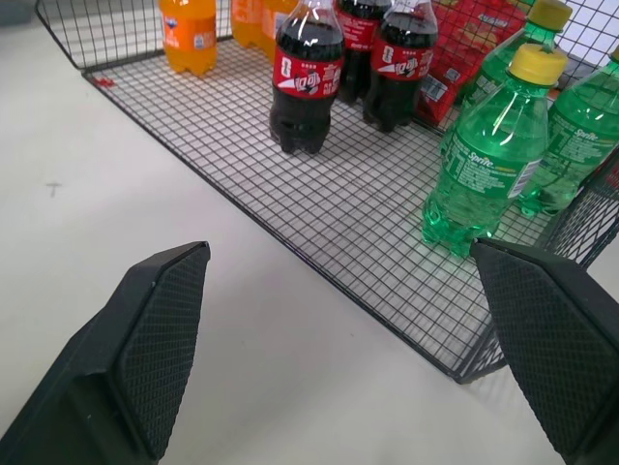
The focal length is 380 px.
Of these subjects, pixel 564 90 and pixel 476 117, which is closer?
pixel 476 117

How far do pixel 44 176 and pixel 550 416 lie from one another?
1.190ft

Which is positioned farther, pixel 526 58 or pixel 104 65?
pixel 104 65

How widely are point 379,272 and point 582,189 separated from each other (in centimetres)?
22.6

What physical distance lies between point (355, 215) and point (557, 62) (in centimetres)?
17.4

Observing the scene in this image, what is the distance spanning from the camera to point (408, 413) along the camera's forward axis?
221 mm

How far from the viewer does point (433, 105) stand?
0.444 m

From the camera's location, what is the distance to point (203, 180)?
33.3 cm

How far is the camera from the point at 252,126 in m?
0.407

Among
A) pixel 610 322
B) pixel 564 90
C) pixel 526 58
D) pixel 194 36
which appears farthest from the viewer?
pixel 194 36

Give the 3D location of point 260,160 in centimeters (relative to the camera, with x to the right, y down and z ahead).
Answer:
(-4.1, -6.8, 36.6)

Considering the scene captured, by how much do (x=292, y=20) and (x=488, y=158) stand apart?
18.9 cm

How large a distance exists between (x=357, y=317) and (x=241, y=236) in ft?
0.347

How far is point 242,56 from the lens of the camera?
1.626 feet

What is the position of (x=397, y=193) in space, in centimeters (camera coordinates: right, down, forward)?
(8.8, -3.6, 36.1)

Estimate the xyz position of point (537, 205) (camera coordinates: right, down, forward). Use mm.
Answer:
(218, -24, 353)

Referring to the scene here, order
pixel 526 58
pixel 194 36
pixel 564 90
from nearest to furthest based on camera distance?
pixel 526 58, pixel 564 90, pixel 194 36

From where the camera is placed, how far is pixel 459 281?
29.4 centimetres

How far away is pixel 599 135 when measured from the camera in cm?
29.2

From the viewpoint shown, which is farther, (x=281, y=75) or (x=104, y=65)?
(x=104, y=65)

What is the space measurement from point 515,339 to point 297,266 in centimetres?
20.5

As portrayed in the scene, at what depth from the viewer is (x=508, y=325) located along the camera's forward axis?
0.086m

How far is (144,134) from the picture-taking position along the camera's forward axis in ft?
1.206
